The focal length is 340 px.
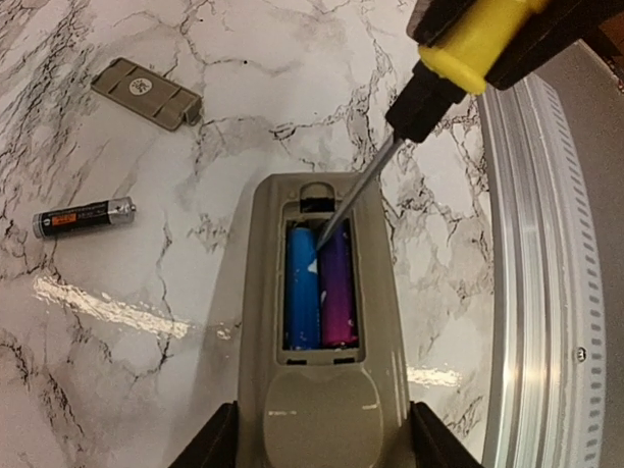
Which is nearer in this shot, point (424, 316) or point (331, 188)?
point (331, 188)

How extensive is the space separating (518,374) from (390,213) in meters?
0.12

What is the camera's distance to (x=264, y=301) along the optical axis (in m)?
0.10

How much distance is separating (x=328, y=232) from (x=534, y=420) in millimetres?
166

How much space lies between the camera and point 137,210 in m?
0.13

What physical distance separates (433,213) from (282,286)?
10.3 cm

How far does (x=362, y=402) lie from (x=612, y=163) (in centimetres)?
41.9

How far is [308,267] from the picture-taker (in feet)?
0.34

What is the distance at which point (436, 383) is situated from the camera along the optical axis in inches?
5.49

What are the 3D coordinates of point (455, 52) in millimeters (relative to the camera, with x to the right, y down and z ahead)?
(30, -39, 62)

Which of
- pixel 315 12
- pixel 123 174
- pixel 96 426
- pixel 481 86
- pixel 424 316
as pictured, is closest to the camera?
pixel 481 86

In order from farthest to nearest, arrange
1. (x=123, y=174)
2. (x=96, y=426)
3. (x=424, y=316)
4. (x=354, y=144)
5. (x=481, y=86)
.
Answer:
(x=354, y=144), (x=424, y=316), (x=123, y=174), (x=96, y=426), (x=481, y=86)

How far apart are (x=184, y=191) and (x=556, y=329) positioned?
224 millimetres

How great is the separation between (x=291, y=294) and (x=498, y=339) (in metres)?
0.12

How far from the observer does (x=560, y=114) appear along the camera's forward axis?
273 mm

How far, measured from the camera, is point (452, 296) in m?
0.16

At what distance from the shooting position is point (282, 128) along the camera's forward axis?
160 millimetres

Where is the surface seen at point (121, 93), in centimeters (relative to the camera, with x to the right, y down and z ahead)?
(-9.1, -6.7, 13.9)

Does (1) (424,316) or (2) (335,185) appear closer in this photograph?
(2) (335,185)

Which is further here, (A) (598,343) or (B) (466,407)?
(A) (598,343)

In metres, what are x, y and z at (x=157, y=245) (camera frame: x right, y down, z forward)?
(-0.060, 0.004, 0.124)

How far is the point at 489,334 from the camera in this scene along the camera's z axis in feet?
0.52

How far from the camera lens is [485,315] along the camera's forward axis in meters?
0.16
